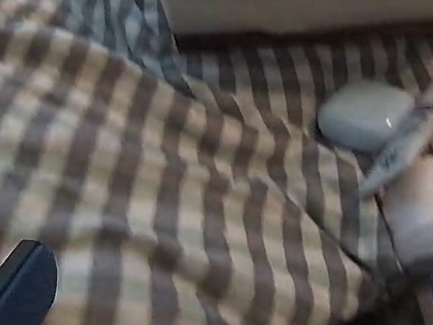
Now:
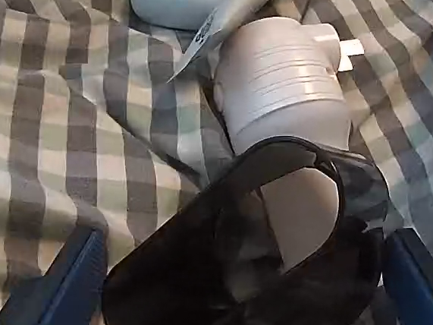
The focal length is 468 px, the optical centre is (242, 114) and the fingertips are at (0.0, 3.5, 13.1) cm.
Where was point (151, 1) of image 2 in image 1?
[335, 124]
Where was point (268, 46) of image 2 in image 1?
[431, 180]
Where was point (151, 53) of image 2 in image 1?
[339, 170]
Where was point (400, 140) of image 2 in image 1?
out of view
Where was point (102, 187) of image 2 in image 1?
[311, 271]
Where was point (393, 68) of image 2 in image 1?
out of view
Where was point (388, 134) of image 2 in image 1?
out of view
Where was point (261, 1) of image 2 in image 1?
[427, 143]
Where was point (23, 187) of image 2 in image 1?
[259, 267]
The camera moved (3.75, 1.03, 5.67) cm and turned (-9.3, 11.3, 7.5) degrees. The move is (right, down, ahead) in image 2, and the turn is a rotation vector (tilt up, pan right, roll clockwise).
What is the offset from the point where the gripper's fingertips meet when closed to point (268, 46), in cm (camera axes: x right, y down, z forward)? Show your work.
In image 1: (431, 180)
Lens distortion: too large to triangulate
Depth ≈ 15.6 cm
Right of the camera = (x - centre x) × depth / focal length = (268 - 242) × 15.6 / 468 = 0.9 cm
Down from the camera = (y - centre y) × depth / focal length = (46 - 114) × 15.6 / 468 = -2.3 cm
Offset = (right, down, depth) - fingertips = (0.9, -2.3, 15.6) - (0.0, 3.5, 13.1) = (0.9, -5.8, 2.5) cm
Is that point where the fingertips would close? no
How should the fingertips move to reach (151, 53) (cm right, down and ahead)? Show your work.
In image 1: (339, 170)
Lens distortion: small
With the camera's turn undone = (339, 170) rotated by (9.3, -11.3, -7.5) degrees = (247, 87)
Parallax in x = 247 - 151 = 96 px
Pixels from centre = 247 - 242 = 5 px
Depth = (focal length × move right - pixels from centre × move ahead) / parallax = (468 × 3.75 - 5 × 5.67) / 96 = (1755 - 28.35) / 96 = 1726.65 / 96 = 18.0 cm
Right of the camera = (x - centre x) × depth / focal length = (151 - 242) × 18.0 / 468 = -3.5 cm
Down from the camera = (y - centre y) × depth / focal length = (53 - 114) × 18.0 / 468 = -2.3 cm
Offset = (right, down, depth) - fingertips = (-3.5, -2.3, 18.0) - (0.0, 3.5, 13.1) = (-3.5, -5.8, 4.9) cm
Is that point where the fingertips would close? no
